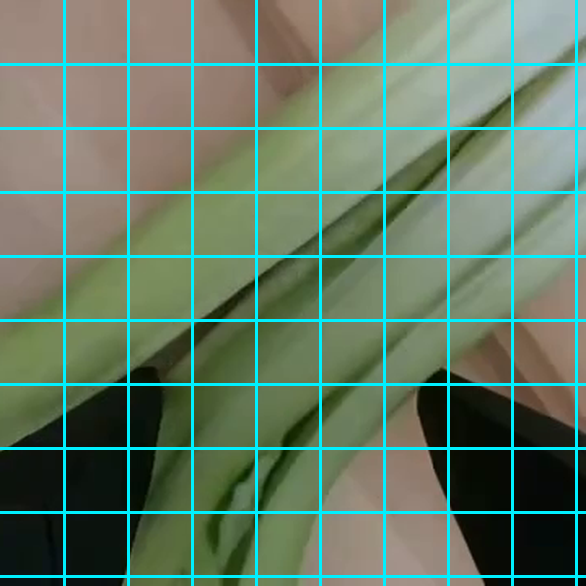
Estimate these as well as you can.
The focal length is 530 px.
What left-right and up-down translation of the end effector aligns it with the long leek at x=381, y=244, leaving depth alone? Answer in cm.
1.4 cm to the right and 3.0 cm up to line up with the long leek at x=381, y=244.
